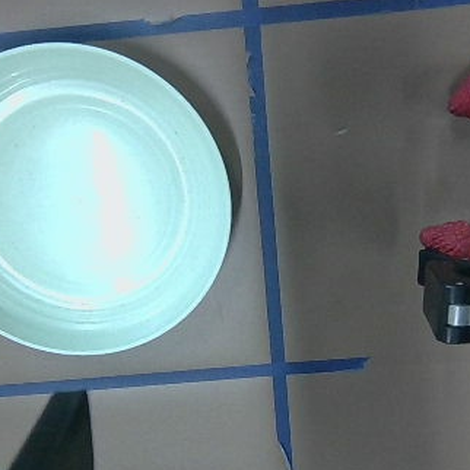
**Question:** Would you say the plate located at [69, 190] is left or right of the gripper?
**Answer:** Confirmed: left.

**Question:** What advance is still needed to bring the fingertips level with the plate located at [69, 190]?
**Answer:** 28.2 centimeters along the approach axis.

